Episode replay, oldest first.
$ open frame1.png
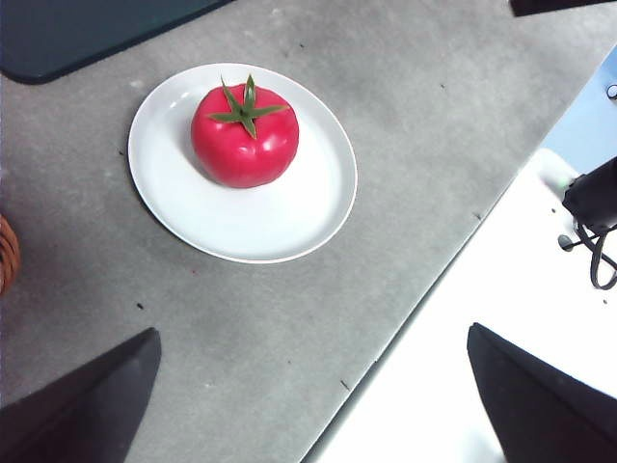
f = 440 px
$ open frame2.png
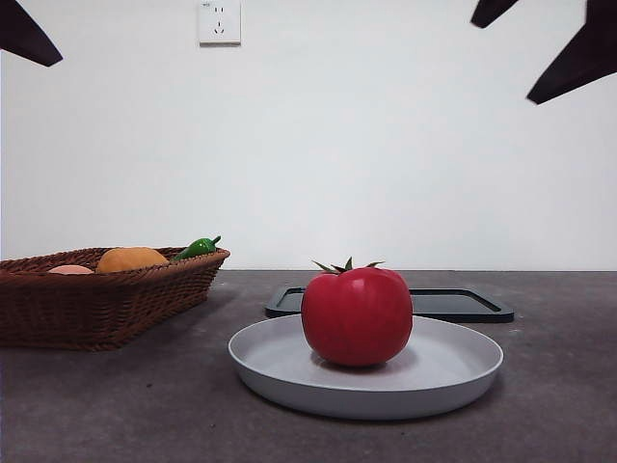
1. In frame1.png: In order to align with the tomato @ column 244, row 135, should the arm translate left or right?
left
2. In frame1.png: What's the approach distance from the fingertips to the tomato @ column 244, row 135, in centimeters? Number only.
21.2
